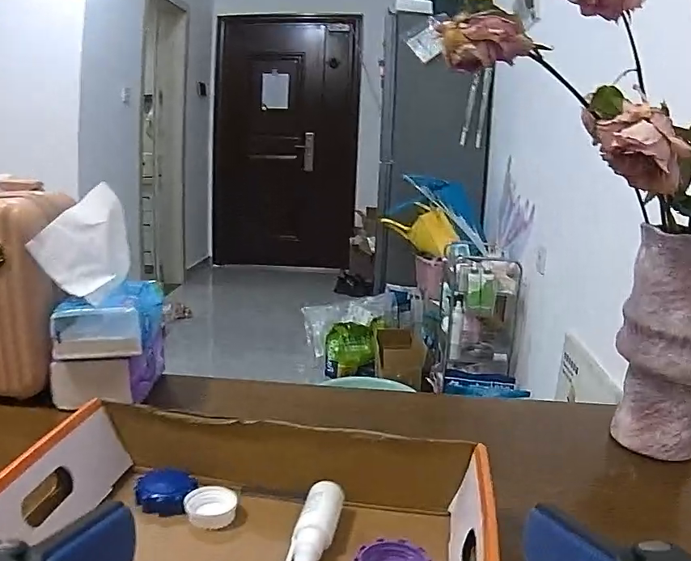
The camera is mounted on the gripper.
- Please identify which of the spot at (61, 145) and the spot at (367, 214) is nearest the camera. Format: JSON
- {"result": "spot at (61, 145)"}
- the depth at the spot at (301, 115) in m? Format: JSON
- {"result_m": 4.70}
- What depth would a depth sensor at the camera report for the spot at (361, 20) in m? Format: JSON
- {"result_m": 4.50}
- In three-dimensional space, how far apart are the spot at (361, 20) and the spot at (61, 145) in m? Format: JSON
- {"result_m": 2.77}
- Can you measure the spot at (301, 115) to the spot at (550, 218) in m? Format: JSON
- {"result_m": 3.22}
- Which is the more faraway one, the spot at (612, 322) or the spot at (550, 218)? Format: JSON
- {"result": "spot at (550, 218)"}
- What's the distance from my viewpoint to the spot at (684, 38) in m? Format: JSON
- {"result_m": 0.93}
